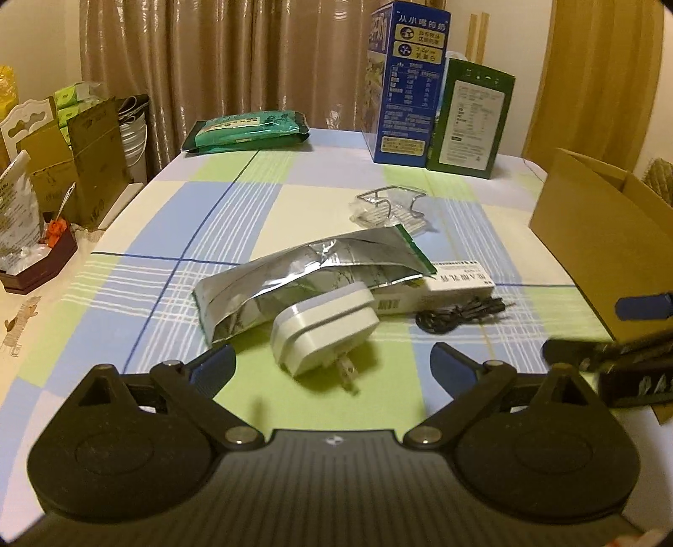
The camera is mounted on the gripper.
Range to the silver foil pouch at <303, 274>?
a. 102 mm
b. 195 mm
b
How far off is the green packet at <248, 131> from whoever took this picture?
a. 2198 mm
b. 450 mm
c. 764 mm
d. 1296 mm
b
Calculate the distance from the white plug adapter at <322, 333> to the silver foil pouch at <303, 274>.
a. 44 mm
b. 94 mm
a
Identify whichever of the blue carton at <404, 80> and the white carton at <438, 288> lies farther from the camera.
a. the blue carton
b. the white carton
a
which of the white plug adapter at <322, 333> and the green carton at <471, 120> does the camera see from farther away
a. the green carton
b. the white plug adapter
a
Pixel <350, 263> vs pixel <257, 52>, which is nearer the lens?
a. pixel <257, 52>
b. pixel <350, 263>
b
